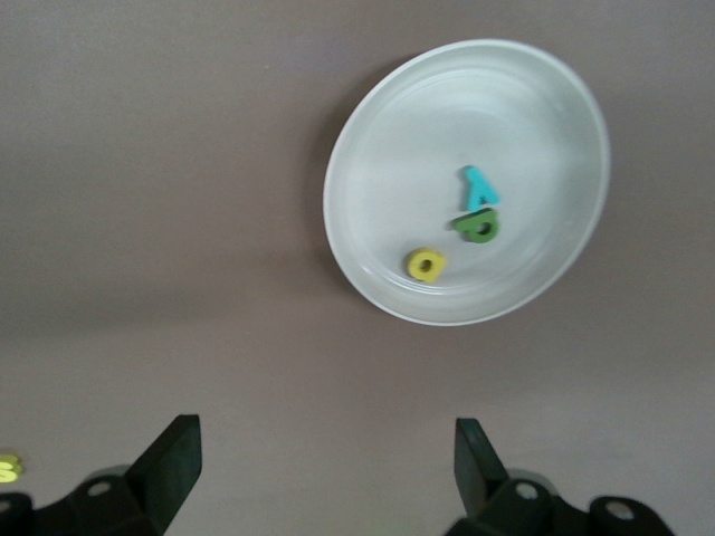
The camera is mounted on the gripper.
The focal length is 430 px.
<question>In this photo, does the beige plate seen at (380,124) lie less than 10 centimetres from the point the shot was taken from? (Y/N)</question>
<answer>N</answer>
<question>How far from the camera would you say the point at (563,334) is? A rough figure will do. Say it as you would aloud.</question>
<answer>thirty-eight centimetres</answer>
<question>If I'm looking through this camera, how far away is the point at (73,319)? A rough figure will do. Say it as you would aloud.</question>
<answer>thirty-two centimetres</answer>
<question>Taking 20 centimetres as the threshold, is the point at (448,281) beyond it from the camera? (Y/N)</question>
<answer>Y</answer>
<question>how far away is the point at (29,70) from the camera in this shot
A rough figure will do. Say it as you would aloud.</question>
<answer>twenty-five centimetres</answer>
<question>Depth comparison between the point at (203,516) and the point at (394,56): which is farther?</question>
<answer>the point at (203,516)</answer>
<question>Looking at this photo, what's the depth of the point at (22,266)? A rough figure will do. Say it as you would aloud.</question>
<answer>thirty centimetres</answer>
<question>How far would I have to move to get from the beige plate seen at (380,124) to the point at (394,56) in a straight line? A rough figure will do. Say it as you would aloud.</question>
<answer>four centimetres</answer>
